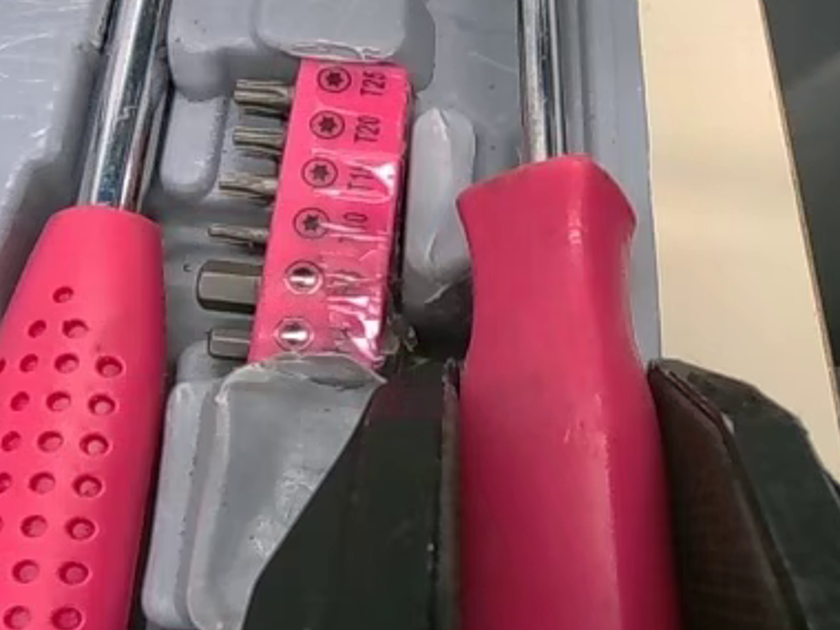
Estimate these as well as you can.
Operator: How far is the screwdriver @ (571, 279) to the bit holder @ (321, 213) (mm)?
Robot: 41
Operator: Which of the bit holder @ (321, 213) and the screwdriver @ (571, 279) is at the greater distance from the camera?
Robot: bit holder
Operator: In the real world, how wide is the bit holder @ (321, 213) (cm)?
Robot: 1.7
